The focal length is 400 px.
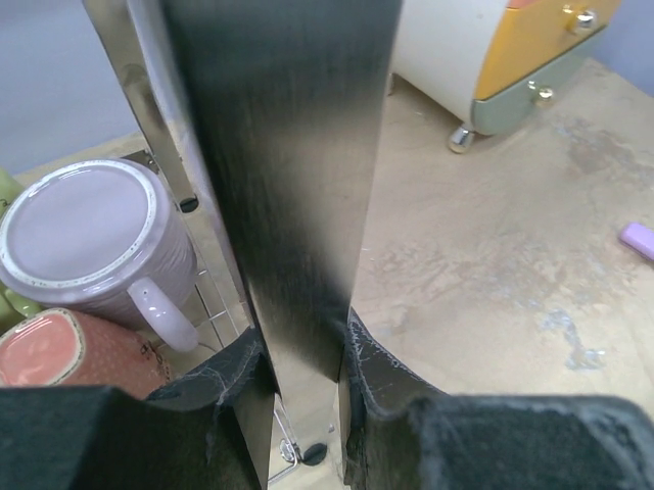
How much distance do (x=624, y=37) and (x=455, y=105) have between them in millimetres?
348

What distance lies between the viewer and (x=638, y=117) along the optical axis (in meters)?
0.49

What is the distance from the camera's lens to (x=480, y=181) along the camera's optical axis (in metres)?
0.43

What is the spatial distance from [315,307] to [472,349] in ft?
0.95

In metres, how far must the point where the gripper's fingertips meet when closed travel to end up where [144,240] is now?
0.13

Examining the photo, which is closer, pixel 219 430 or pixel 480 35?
pixel 219 430

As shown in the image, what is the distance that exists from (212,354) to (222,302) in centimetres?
4.6

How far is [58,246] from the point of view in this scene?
0.22 metres

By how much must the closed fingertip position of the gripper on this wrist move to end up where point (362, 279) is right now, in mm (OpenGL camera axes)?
(36, -3, -219)

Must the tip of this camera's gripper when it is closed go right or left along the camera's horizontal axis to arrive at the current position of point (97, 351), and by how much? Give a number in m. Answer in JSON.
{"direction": "left", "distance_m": 0.112}

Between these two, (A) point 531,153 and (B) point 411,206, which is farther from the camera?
(A) point 531,153

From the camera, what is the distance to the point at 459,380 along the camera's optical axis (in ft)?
1.06

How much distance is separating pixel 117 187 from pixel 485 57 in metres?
0.29

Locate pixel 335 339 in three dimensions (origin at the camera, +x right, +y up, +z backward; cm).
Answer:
(0.1, -2.4, -10.6)

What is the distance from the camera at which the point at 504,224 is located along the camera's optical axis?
0.40 m

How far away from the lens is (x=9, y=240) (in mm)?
221

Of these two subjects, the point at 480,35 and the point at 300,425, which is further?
the point at 480,35

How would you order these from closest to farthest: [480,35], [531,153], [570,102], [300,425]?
[300,425]
[480,35]
[531,153]
[570,102]

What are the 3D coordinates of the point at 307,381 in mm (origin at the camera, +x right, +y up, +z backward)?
(-8, -41, -121)

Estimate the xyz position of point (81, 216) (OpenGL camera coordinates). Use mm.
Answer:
(-148, 19, -232)

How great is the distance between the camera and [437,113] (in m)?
0.48

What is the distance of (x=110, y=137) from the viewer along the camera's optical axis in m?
0.45

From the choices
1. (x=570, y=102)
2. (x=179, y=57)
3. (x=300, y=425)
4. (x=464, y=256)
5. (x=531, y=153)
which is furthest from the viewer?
(x=570, y=102)

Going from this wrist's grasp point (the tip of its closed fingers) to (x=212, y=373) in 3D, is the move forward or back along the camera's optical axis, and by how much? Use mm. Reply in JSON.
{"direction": "back", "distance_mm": 63}

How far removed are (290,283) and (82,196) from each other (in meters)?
0.22

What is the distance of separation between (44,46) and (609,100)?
2.087 ft

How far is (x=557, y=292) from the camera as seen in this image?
366mm
